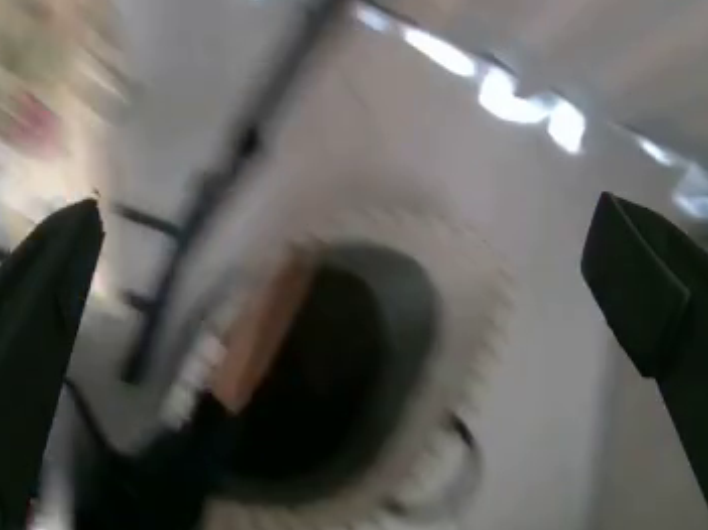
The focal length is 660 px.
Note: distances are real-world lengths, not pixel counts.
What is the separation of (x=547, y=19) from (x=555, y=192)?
1.268 ft

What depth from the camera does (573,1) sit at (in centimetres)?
118.6

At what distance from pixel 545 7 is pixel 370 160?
17.11 inches

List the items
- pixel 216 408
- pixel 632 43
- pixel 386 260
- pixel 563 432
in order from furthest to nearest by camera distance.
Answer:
pixel 563 432 → pixel 632 43 → pixel 386 260 → pixel 216 408

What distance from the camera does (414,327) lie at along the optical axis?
1.090 metres

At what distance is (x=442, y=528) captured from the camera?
129.8 cm

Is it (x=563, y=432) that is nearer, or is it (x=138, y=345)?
(x=138, y=345)

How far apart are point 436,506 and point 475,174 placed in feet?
2.225

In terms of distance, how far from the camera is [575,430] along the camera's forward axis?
1426mm

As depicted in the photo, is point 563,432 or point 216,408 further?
point 563,432

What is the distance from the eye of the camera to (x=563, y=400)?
142.6cm

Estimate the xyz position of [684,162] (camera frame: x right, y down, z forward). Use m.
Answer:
(0.777, -0.246, 1.598)

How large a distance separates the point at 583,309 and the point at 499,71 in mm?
552

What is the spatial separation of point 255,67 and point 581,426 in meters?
1.006

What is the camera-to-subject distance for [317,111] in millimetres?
1311

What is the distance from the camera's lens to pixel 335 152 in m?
1.318

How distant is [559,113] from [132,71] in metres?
0.923

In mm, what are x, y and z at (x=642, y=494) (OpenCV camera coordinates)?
(556, 445, 1337)

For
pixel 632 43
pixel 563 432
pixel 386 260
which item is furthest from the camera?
pixel 563 432

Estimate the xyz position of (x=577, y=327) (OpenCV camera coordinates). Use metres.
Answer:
(0.479, 0.133, 1.464)

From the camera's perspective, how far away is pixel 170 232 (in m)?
1.178

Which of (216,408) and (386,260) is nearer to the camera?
(216,408)

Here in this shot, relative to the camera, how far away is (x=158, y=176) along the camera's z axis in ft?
3.889
